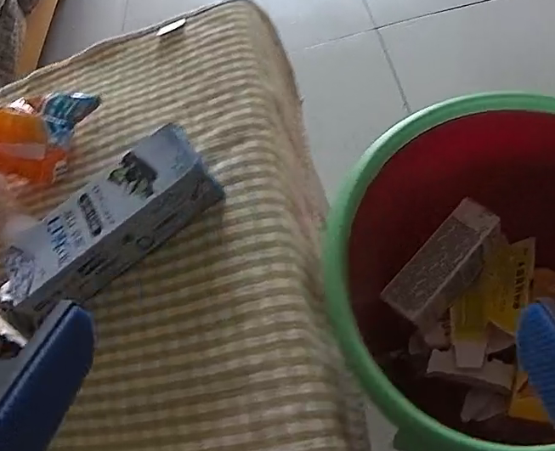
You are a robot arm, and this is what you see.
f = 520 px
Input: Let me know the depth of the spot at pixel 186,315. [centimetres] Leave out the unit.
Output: 30.2
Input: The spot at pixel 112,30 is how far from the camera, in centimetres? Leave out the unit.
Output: 126.2
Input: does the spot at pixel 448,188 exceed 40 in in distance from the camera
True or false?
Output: False.
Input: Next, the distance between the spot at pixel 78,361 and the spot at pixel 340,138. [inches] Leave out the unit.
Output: 32.3
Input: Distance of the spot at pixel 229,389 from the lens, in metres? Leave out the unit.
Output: 0.272
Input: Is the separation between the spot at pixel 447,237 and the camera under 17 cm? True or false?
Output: False.
